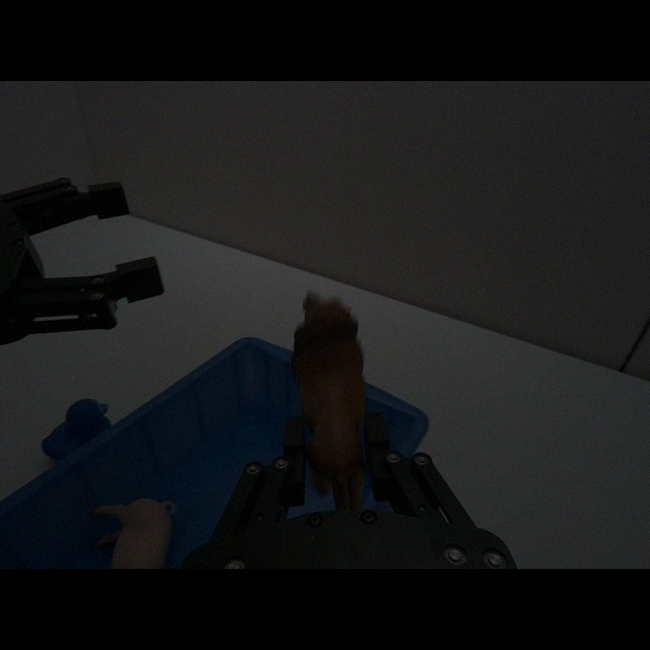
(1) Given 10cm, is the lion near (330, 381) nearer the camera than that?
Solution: No
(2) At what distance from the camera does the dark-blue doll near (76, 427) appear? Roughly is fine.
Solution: Approximately 32cm
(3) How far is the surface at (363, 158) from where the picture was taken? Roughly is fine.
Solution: Approximately 50cm
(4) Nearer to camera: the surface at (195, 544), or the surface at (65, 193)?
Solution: The surface at (65, 193)
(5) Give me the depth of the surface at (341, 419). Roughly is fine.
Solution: Approximately 16cm
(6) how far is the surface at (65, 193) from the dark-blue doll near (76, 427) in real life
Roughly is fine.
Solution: Approximately 19cm
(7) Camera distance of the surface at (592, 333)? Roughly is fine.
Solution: Approximately 46cm
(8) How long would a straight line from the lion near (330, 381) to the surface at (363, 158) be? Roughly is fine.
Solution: Approximately 41cm
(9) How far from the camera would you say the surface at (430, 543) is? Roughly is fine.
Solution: Approximately 10cm
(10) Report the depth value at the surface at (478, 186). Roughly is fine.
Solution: Approximately 45cm
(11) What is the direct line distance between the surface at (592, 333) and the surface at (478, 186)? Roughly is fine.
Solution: Approximately 21cm
